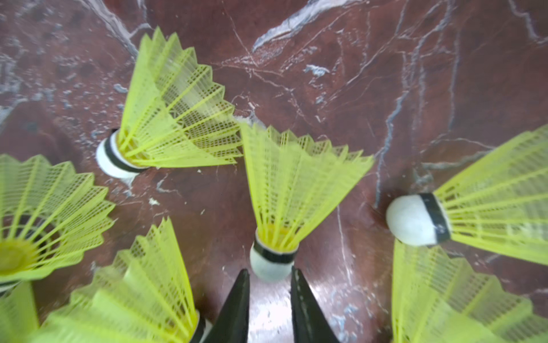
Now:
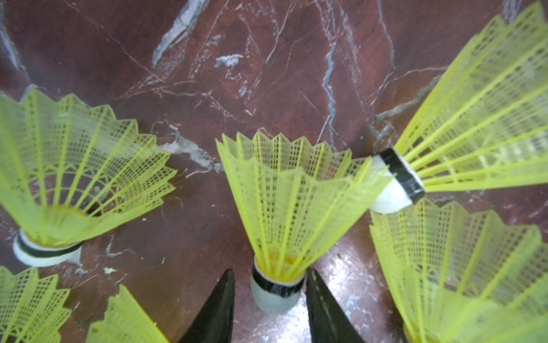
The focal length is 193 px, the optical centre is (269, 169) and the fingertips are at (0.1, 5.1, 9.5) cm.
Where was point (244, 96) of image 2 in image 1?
[319, 104]
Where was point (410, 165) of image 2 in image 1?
[444, 211]
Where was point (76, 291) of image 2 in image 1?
[118, 208]
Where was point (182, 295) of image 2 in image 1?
[208, 248]
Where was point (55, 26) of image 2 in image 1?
out of view
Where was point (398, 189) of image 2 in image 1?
[429, 228]
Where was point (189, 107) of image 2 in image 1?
[270, 95]
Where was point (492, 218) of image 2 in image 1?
[493, 282]
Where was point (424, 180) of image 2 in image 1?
[453, 227]
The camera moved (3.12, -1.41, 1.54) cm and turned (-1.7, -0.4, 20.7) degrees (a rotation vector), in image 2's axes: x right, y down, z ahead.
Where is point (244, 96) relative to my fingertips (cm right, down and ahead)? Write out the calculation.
Match in image 1: (319, 104)
Lens distortion: small
Corrected for the turn = (319, 104) rotated by (1.7, 0.4, -20.7) degrees = (293, 84)
Parallax in x = 293 - 244 = 49 px
Pixels from centre = 293 - 269 = 24 px
Depth = (focal length * move right - pixels from centre * move ahead) / parallax = (193 * 3.12 - 24 * 1.54) / 49 = (602.16 - 36.96) / 49 = 565.2 / 49 = 11.5 cm
Right of the camera: about -1.5 cm
Down from the camera: about -4.1 cm
Offset = (right, down, depth) - fingertips = (-1.5, -4.1, 11.5) - (0.1, 5.1, 9.5) = (-1.6, -9.2, 2.0) cm
Would closing now pinch that exact spot? no
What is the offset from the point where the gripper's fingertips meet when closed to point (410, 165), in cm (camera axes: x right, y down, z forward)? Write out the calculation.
Match in image 1: (444, 211)
Lens distortion: small
Corrected for the turn = (444, 211) rotated by (1.7, 0.4, -20.7) degrees = (449, 140)
Parallax in x = 449 - 410 = 39 px
Pixels from centre = 449 - 269 = 180 px
Depth = (focal length * move right - pixels from centre * move ahead) / parallax = (193 * 3.12 - 180 * 1.54) / 39 = (602.16 - 277.2) / 39 = 324.96 / 39 = 8.3 cm
Right of the camera = (x - centre x) * depth / focal length = (410 - 269) * 8.3 / 193 = 6.1 cm
Down from the camera = (y - centre y) * depth / focal length = (165 - 169) * 8.3 / 193 = -0.2 cm
Offset = (right, down, depth) - fingertips = (6.1, -0.2, 8.3) - (0.1, 5.1, 9.5) = (6.0, -5.3, -1.2) cm
Would closing now pinch that exact spot? no
